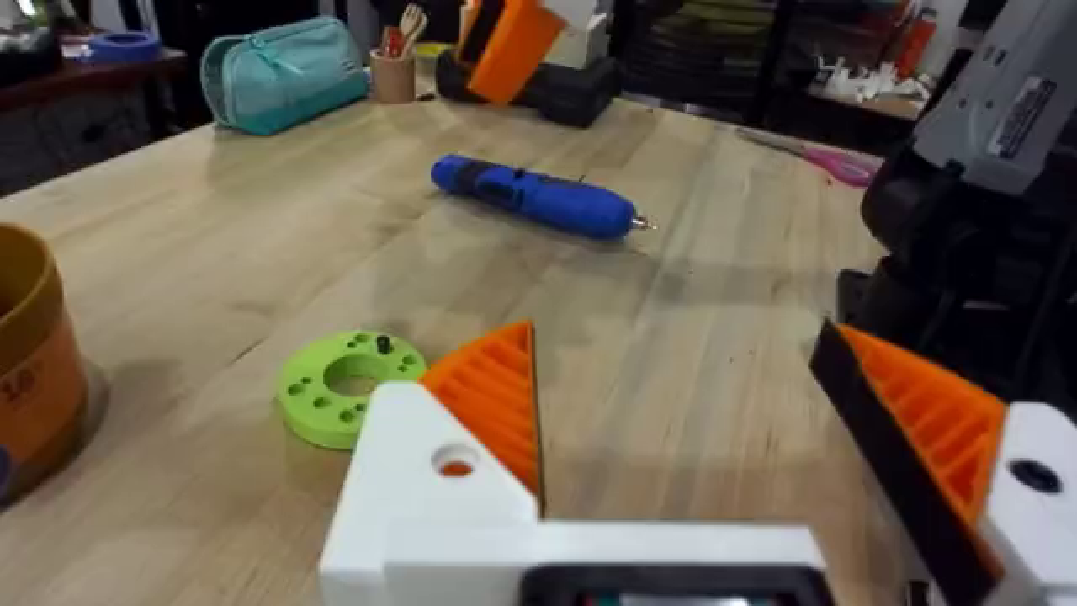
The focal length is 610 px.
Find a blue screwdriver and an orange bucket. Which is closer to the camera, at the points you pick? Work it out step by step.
Blue screwdriver: at (530, 189), depth ≈ 57.8 cm
Orange bucket: at (26, 379), depth ≈ 27.2 cm
Depths: 27.2 < 57.8
Closer: orange bucket
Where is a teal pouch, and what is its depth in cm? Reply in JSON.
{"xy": [278, 76], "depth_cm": 69.2}
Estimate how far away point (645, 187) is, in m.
0.684
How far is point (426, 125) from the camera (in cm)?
77.3
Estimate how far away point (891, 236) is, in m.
0.402
